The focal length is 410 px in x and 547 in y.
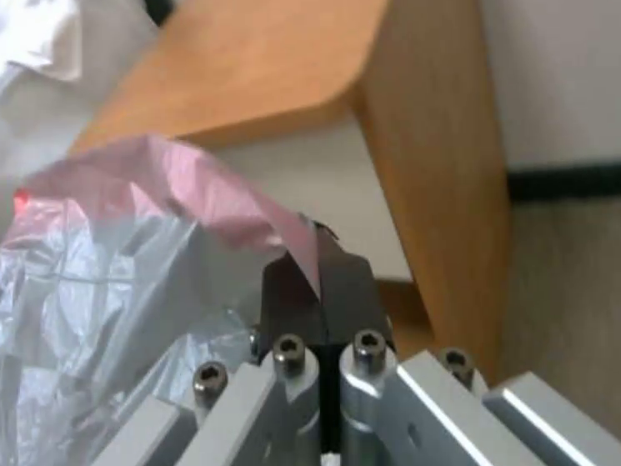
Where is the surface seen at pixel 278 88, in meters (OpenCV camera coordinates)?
(-0.023, -0.079, 0.291)

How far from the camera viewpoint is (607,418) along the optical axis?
0.51 metres

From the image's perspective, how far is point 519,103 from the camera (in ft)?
2.00

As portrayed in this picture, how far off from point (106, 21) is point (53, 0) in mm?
73

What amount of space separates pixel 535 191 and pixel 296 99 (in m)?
0.56

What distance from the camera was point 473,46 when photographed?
0.50 m

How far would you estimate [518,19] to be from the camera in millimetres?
533

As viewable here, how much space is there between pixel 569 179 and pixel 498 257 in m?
0.16

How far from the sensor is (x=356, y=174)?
31.0 cm

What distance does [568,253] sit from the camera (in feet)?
2.05

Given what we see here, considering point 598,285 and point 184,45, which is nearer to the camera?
point 184,45

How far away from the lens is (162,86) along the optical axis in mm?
425

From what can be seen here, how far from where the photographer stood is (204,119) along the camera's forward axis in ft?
1.06

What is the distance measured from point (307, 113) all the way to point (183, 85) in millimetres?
192

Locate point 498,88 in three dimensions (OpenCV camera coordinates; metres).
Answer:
(0.273, -0.158, 0.602)

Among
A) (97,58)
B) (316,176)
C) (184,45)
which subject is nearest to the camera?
(316,176)

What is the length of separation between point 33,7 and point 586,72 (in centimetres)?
74.6

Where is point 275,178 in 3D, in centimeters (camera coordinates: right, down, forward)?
(-3.1, -3.5, 34.6)

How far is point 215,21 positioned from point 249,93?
0.20 metres

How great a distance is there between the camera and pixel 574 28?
51.9 cm

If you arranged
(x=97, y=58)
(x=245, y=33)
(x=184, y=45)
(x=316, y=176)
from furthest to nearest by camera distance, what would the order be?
(x=97, y=58), (x=184, y=45), (x=245, y=33), (x=316, y=176)

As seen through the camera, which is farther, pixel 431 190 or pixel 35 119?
pixel 35 119

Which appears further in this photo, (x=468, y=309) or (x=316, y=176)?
(x=468, y=309)
